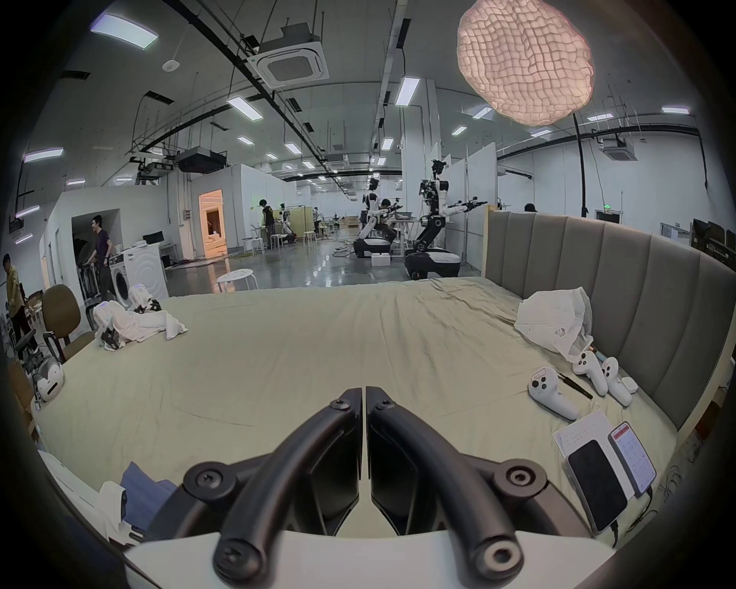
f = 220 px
> The surface at [393, 482] and the surface at [438, 254]: which of them is farther from the lens? Use a full sentence.
Of the surface at [393, 482] and the surface at [438, 254], the one sitting further away is the surface at [438, 254].
> How far into the scene is the surface at [401, 477], counting from the camera (cm)? No need to be exact. Use a full sentence.
The estimated depth of the surface at [401, 477] from the camera is 6 centimetres.
> In this image, which is closer: the surface at [474, 316] or the surface at [249, 235]? Use a full sentence.
In the depth comparison of the surface at [474, 316] and the surface at [249, 235], the closer one is the surface at [474, 316].
> What depth would a depth sensor at the camera report for the surface at [371, 107] (cm)? No need to be exact. Use a full sentence.
From where the picture was taken, the surface at [371, 107] is about 496 centimetres away.
> More than 50 centimetres between the camera and the surface at [534, 443]?
No
> From the surface at [438, 254], how far is the surface at [534, 443] (cm)? No need to be exact. Use a full sentence.
A straight line from the surface at [438, 254] to the surface at [534, 443] would be 249 centimetres long.
